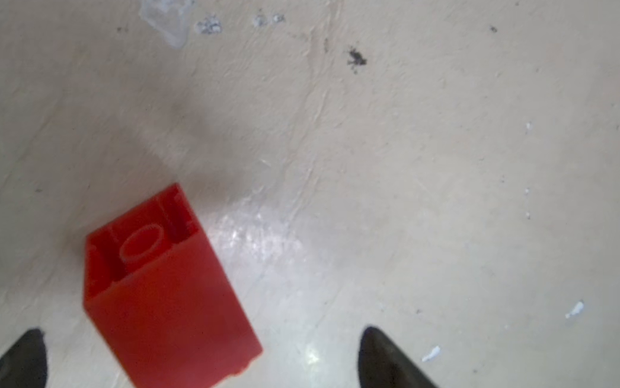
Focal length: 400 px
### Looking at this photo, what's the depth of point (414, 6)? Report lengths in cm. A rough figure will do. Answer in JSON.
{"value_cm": 14}

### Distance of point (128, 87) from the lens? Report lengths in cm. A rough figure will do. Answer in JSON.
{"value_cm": 10}

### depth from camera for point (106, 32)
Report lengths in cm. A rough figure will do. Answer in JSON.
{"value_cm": 9}

